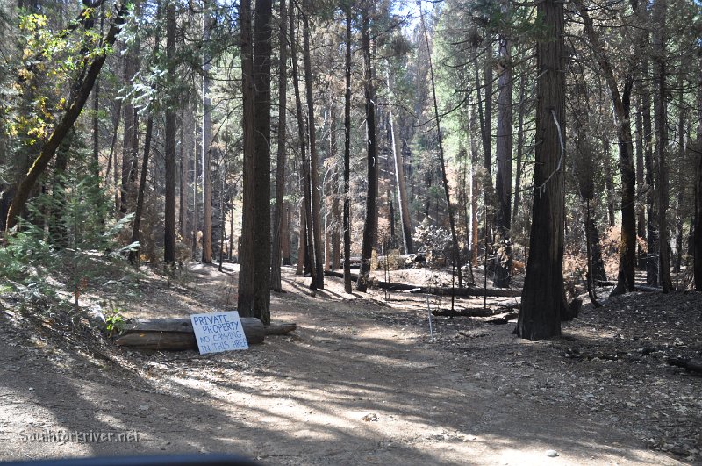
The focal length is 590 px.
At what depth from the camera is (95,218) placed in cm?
940

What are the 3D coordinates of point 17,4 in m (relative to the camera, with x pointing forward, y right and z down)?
(18.52, -10.40, -7.13)

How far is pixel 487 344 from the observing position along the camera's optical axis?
39.2 feet

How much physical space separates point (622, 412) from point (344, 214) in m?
16.8

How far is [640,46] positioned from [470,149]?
21.6 meters

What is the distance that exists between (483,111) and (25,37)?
79.5 feet

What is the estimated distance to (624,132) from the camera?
15.6 m

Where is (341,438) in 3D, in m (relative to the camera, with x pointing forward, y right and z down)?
(6.49, -0.10, 2.25)

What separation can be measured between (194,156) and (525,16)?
3979cm

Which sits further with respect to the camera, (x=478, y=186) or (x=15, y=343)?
(x=478, y=186)

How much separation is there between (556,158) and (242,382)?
7069mm

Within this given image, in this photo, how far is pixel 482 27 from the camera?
38.2 ft

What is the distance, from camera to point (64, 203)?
976 centimetres

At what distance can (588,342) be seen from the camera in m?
11.1

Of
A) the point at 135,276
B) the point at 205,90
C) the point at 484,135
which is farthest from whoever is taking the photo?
the point at 205,90

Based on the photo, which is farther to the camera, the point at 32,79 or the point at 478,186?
the point at 478,186

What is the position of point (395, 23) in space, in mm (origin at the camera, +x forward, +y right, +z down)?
(21594, 1615, -7641)

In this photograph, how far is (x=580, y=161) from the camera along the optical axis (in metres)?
14.6

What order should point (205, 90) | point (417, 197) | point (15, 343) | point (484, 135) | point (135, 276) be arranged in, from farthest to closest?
point (417, 197) → point (205, 90) → point (484, 135) → point (135, 276) → point (15, 343)

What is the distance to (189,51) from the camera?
1155 cm

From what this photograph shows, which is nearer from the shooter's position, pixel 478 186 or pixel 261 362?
pixel 261 362

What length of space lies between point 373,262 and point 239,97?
1433 centimetres

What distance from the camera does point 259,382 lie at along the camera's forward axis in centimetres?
931
